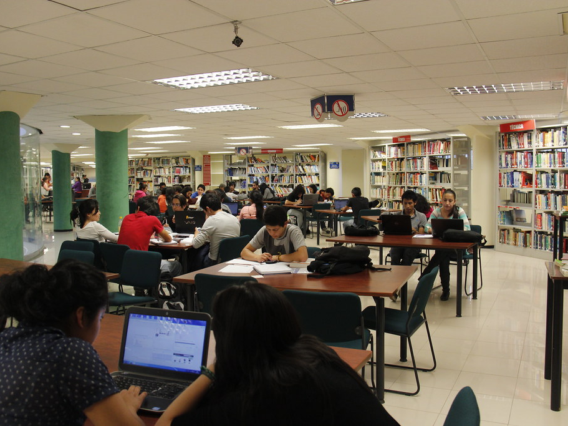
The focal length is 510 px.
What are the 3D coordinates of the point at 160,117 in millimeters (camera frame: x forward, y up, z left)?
(9197, 1726, 2233)

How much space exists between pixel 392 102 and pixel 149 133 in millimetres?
6775

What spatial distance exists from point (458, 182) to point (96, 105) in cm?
790

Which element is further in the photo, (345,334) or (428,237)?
(428,237)

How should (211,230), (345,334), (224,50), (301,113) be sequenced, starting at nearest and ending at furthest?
(345,334) < (224,50) < (211,230) < (301,113)

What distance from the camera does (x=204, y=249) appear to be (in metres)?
5.96

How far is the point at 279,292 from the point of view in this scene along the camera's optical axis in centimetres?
141

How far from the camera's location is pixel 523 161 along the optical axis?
9995 millimetres

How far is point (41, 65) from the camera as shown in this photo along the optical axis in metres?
5.03

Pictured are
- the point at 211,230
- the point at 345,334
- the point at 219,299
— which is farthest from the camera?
the point at 211,230

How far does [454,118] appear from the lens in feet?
31.3

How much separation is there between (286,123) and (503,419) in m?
7.98

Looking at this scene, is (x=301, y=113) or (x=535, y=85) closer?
(x=535, y=85)

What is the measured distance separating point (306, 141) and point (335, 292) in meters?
12.9

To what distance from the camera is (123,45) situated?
4.30m

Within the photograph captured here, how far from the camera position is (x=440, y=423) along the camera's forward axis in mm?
3144

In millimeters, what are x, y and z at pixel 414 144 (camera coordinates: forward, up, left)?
(13181, 1782, -3402)

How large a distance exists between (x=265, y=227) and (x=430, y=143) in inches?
347

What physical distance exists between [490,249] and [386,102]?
4.78 meters

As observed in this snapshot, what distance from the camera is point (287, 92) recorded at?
6640 millimetres

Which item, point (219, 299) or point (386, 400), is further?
point (386, 400)

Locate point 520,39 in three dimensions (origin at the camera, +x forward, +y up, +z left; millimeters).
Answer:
(4171, 1427, -1945)

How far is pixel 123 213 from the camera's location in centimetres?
916
